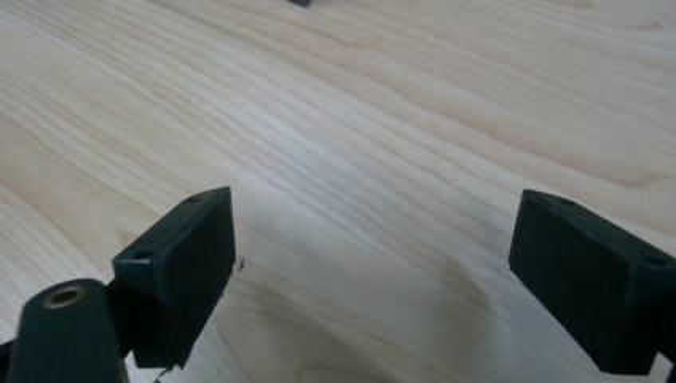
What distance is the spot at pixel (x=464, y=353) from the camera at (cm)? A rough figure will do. 10
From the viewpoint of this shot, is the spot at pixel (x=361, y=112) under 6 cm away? nope
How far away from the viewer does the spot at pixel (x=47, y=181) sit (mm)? 133
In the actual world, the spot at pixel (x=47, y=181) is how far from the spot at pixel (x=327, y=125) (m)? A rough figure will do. 0.11
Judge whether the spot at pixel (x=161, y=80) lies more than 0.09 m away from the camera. yep
